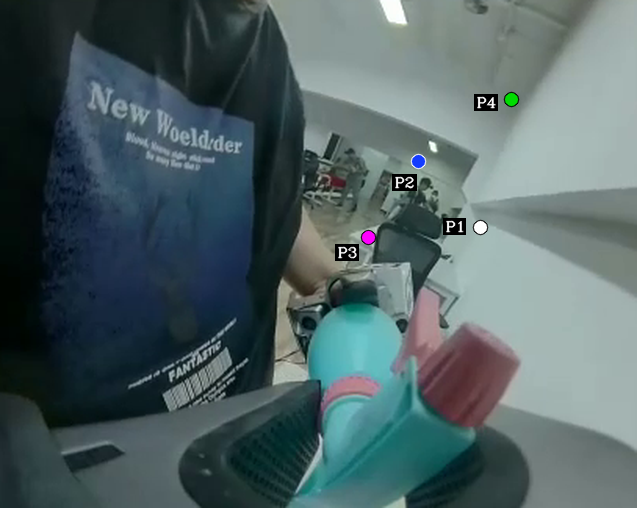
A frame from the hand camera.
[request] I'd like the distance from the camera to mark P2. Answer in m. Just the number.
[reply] 5.55
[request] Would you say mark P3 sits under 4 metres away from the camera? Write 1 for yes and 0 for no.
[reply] 1
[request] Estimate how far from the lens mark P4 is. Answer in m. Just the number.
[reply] 2.16
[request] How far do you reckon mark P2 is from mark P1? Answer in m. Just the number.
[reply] 4.21
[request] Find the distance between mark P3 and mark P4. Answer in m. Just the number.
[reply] 2.79
